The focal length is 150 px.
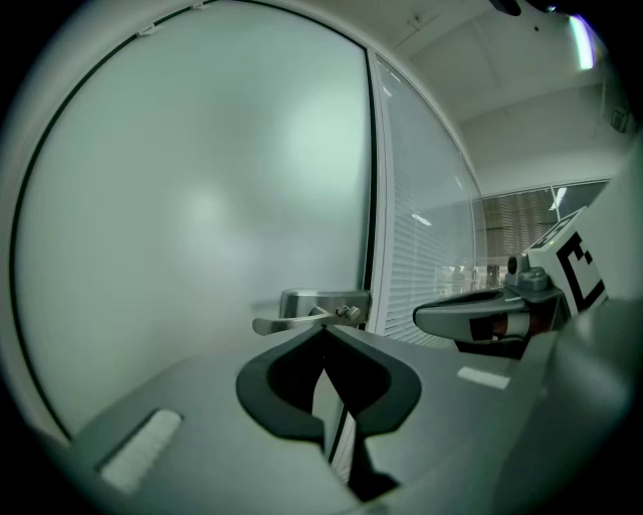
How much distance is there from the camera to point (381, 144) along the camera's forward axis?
1.080 feet

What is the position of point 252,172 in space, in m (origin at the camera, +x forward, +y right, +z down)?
(0.221, -0.115, -0.138)

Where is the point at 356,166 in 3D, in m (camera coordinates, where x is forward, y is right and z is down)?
(0.320, 0.079, -0.208)

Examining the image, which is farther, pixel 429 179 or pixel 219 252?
pixel 429 179

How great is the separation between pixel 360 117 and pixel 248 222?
431 millimetres

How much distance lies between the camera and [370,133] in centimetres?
35.0

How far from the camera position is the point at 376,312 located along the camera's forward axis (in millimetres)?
296

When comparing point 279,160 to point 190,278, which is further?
point 279,160

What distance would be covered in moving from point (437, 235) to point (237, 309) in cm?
63.4

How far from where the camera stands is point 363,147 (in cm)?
33.4

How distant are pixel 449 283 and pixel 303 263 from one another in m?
0.662

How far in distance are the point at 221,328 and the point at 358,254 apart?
281 millimetres

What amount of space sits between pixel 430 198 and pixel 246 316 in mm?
643

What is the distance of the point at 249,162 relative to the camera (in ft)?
0.714

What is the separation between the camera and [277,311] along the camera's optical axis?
23.5cm

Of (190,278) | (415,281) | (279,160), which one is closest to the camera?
(190,278)

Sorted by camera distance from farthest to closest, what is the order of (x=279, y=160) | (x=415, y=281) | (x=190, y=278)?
1. (x=415, y=281)
2. (x=279, y=160)
3. (x=190, y=278)

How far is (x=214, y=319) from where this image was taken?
191 millimetres

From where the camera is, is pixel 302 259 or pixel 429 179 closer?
pixel 302 259

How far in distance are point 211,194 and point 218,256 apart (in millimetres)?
96

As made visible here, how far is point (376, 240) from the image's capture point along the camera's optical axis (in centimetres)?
30.7

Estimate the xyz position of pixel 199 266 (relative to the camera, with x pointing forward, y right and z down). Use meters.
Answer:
(0.183, -0.176, 0.015)

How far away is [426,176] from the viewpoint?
18.20 inches
